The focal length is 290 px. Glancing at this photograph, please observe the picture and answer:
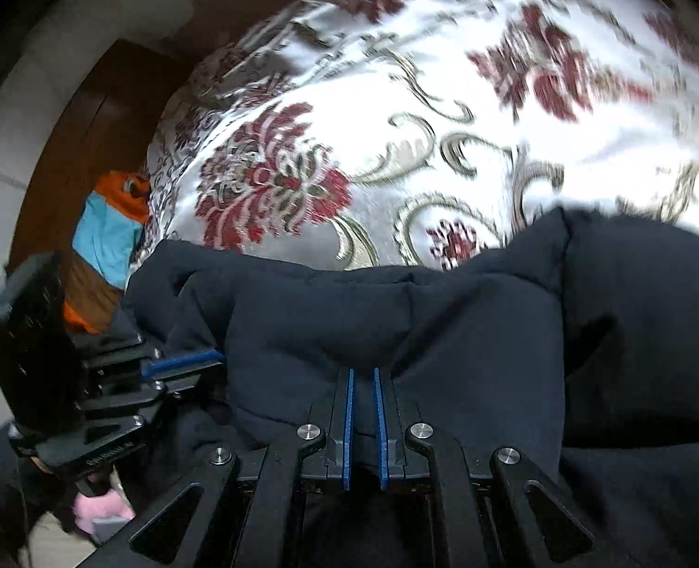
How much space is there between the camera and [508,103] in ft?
0.508

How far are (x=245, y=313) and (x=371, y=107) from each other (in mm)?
168

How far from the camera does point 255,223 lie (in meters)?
0.207

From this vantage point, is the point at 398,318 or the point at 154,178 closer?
the point at 398,318

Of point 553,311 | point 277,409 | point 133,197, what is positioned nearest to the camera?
point 553,311

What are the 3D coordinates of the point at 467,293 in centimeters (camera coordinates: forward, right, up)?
(10.5, 4.6, -0.3)

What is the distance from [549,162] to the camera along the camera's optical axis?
12.2cm

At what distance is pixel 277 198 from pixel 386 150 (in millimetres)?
84

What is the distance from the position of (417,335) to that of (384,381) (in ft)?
0.080

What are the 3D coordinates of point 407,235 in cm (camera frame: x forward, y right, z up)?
(17.3, 3.5, 3.0)

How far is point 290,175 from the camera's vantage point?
0.197m

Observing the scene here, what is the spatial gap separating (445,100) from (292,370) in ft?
0.700

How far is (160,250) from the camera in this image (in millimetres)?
224

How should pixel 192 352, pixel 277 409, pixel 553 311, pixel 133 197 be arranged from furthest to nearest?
pixel 133 197
pixel 192 352
pixel 277 409
pixel 553 311

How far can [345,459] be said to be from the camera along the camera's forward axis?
64mm

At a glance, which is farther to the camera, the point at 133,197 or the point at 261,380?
the point at 133,197

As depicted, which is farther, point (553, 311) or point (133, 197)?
point (133, 197)

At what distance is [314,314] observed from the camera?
0.436 feet

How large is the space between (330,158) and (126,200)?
789 mm

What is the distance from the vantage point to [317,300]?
13.6 cm

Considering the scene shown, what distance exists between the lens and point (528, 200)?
132 millimetres

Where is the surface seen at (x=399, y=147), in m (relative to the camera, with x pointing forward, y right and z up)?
(0.175, 0.033, 0.092)

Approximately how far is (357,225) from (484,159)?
0.100 metres
